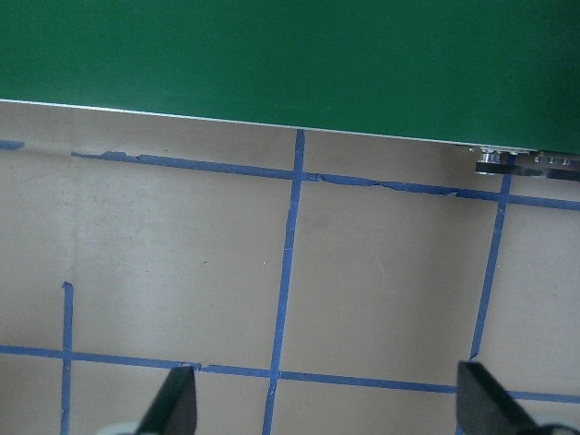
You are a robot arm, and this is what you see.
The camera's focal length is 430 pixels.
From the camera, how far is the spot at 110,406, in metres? 0.521 metres.
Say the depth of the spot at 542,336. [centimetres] 51.7 centimetres.
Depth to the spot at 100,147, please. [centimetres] 47.4 centimetres.
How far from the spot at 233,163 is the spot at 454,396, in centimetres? 38.9 centimetres.
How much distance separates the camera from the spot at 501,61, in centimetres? 39.6 centimetres.
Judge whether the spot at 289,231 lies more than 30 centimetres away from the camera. Yes.
